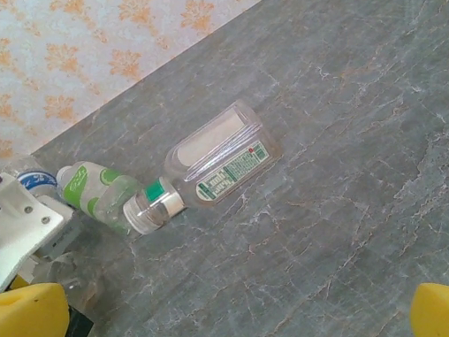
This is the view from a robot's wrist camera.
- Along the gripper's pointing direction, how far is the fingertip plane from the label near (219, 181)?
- ~0.221 metres.
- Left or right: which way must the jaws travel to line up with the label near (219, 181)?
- Left.
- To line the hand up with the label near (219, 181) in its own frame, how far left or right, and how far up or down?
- Left 0.018 metres, down 0.081 metres.
